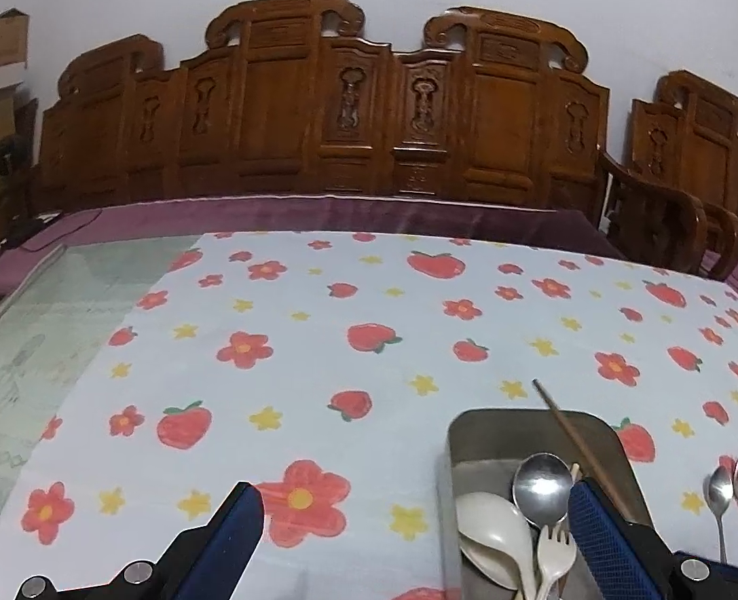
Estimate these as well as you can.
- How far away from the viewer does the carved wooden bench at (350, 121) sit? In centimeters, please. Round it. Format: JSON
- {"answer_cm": 120}
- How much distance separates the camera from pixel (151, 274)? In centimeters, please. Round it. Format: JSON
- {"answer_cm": 55}
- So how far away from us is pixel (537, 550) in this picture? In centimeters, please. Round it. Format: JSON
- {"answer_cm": 19}
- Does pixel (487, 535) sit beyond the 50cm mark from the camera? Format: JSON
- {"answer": false}
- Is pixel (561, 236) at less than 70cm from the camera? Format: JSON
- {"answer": false}
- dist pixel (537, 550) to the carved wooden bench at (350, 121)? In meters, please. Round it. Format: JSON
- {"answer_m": 1.23}
